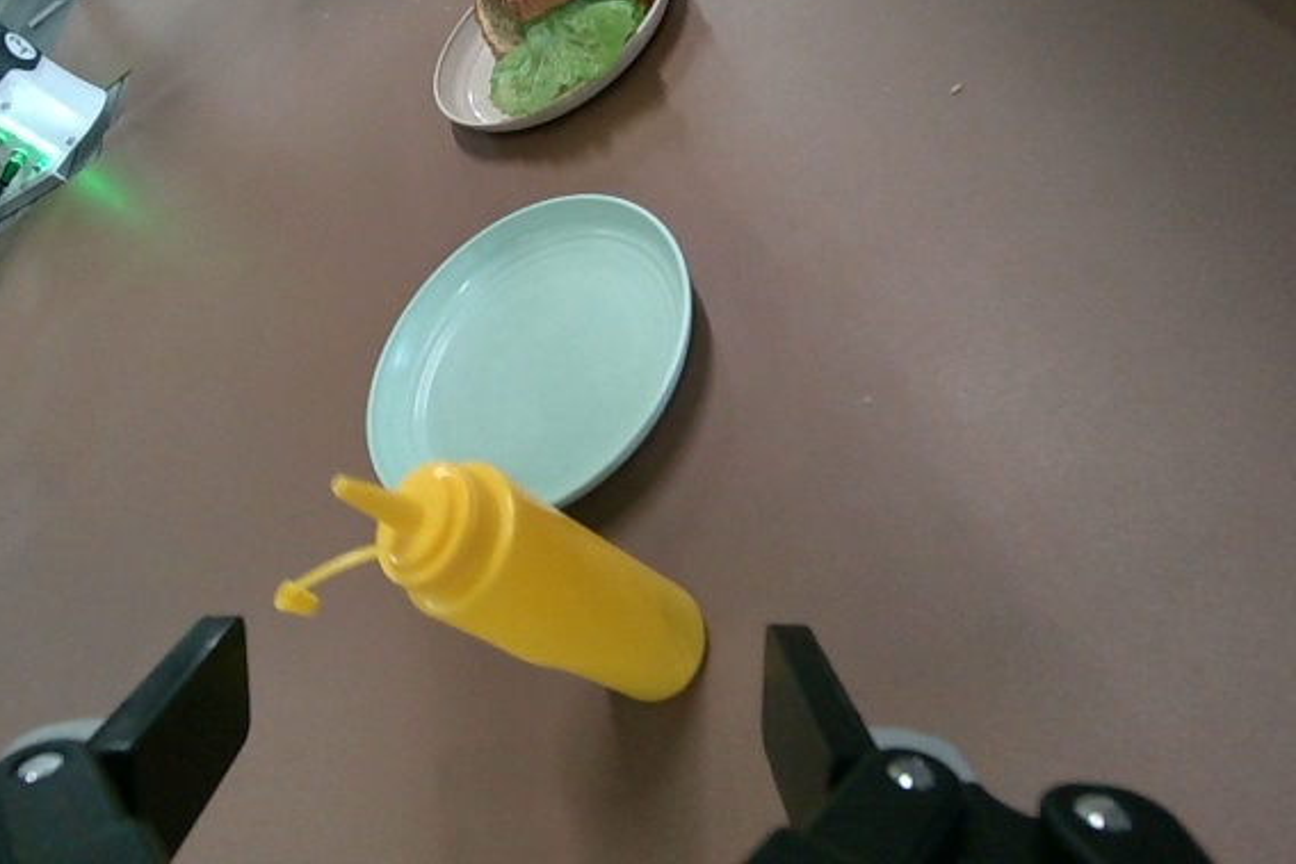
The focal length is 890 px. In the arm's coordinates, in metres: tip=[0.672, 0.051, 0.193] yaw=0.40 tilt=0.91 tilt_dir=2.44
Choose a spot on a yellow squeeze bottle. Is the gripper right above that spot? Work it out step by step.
Yellow squeeze bottle: pixel (491, 561)
Spot straight below the gripper: (832, 801)
Offset right in the image ≈ -0.049 m
Offset up in the image ≈ 0.049 m
Image right, in the arm's axes = (cos(yaw), sin(yaw)) = (cos(0.40), sin(0.40)) = (0.921, 0.389)
Image up, in the arm's axes = (-sin(yaw), cos(yaw)) = (-0.389, 0.921)
Move = offset right × image right + offset up × image up = -0.049 × (0.921, 0.389) + 0.049 × (-0.389, 0.921) = (-0.064, 0.026) m
New position = tip + move = (0.672, 0.051) + (-0.064, 0.026) = (0.608, 0.077) m
Distance to move = √((-0.064)² + 0.026²) = 0.069 m
Lined up (within 0.02 m)? 0.069 ≥ 0.02, so no
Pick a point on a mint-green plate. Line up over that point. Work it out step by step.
Mint-green plate: pixel (532, 361)
Spot straight below the gripper: (832, 801)
Offset right in the image ≈ -0.119 m
Offset up in the image ≈ 0.223 m
Image right, in the arm's axes = (cos(yaw), sin(yaw)) = (cos(0.40), sin(0.40)) = (0.921, 0.389)
Image up, in the arm's axes = (-sin(yaw), cos(yaw)) = (-0.389, 0.921)
Move = offset right × image right + offset up × image up = -0.119 × (0.921, 0.389) + 0.223 × (-0.389, 0.921) = (-0.196, 0.159) m
New position = tip + move = (0.672, 0.051) + (-0.196, 0.159) = (0.476, 0.210) m
Distance to move = √((-0.196)² + 0.159²) = 0.252 m
Already lined up (within 0.02 m)? 0.252 ≥ 0.02, so no
